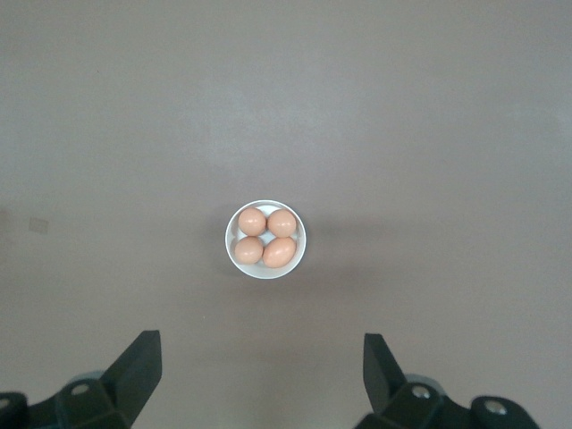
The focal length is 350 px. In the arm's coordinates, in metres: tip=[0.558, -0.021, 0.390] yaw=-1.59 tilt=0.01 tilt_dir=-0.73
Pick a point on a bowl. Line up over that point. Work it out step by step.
Bowl: pixel (264, 239)
Where the gripper would land: (277, 230)
Error right in the picture ~ -0.021 m
Error up in the picture ~ -0.018 m
Picture right, in the arm's axes = (cos(yaw), sin(yaw)) = (cos(-1.59), sin(-1.59)) = (-0.019, -1.000)
Picture up, in the arm's axes = (-sin(yaw), cos(yaw)) = (1.000, -0.019)
Move = error right * picture right + error up * picture up = -0.021 * (-0.019, -1.000) + (-0.018) * (1.000, -0.019) = (-0.018, 0.021) m
New position = tip + move = (0.558, -0.021) + (-0.018, 0.021) = (0.540, 0.000) m
Length of the move = sqrt((-0.018)**2 + 0.021**2) = 0.028 m
Lined up already (within 0.02 m)? 0.028 >= 0.02, so no
